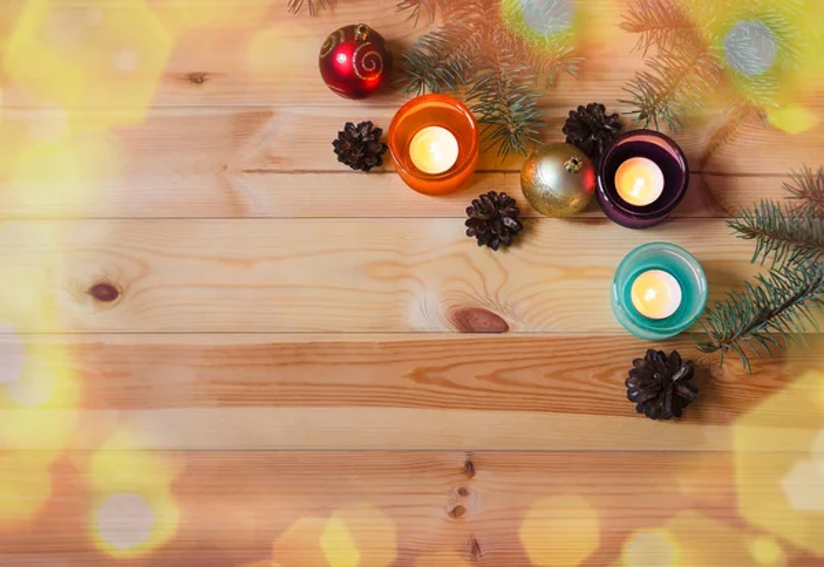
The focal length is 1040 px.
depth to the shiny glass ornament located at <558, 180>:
768 mm
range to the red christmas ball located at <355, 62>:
788 mm
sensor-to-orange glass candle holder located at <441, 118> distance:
806 mm
